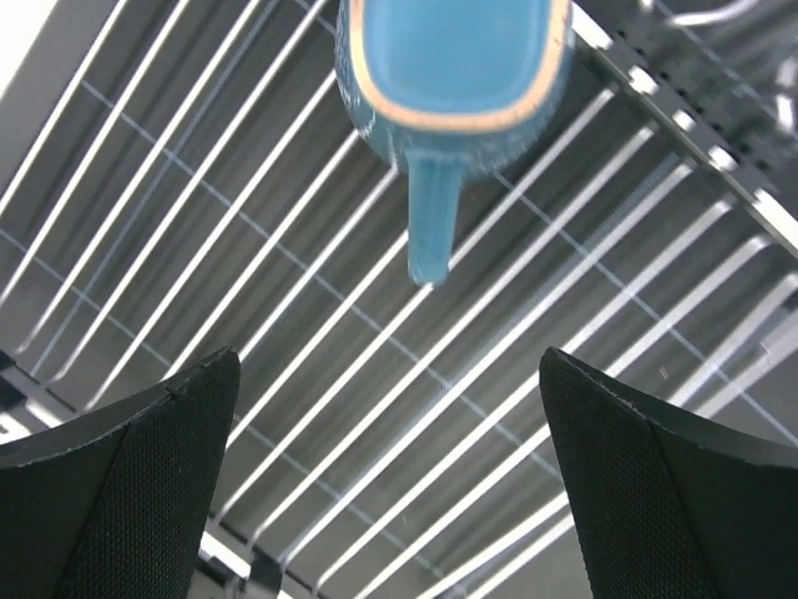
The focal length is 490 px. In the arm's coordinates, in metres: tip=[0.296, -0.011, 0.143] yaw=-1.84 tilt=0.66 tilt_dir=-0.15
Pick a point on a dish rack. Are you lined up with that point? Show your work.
Dish rack: at (312, 374)
Where the gripper would land if lowered straight down: (412, 282)
Gap right in the image ≈ -0.061 m
Gap up in the image ≈ -0.059 m
Image right, in the arm's axes = (cos(yaw), sin(yaw)) = (cos(-1.84), sin(-1.84)) = (-0.266, -0.964)
Image up, in the arm's axes = (-sin(yaw), cos(yaw)) = (0.964, -0.266)
Move = gap right * image right + gap up * image up = -0.061 * (-0.266, -0.964) + (-0.059) * (0.964, -0.266) = (-0.041, 0.074) m
New position = tip + move = (0.296, -0.011) + (-0.041, 0.074) = (0.255, 0.063) m
Length of the move = sqrt((-0.041)^2 + 0.074^2) = 0.085 m
Lined up (within 0.02 m)? 0.085 >= 0.02, so no
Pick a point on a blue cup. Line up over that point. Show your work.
Blue cup: at (449, 69)
Where the gripper would land if lowered straight down: (412, 282)
Gap right in the image ≈ 0.017 m
Gap up in the image ≈ 0.079 m
Image right, in the arm's axes = (cos(yaw), sin(yaw)) = (cos(-1.84), sin(-1.84)) = (-0.266, -0.964)
Image up, in the arm's axes = (-sin(yaw), cos(yaw)) = (0.964, -0.266)
Move = gap right * image right + gap up * image up = 0.017 * (-0.266, -0.964) + 0.079 * (0.964, -0.266) = (0.072, -0.037) m
New position = tip + move = (0.296, -0.011) + (0.072, -0.037) = (0.368, -0.048) m
Length of the move = sqrt(0.072^2 + (-0.037)^2) = 0.081 m
Lined up before moving (within 0.02 m)? 0.081 >= 0.02, so no
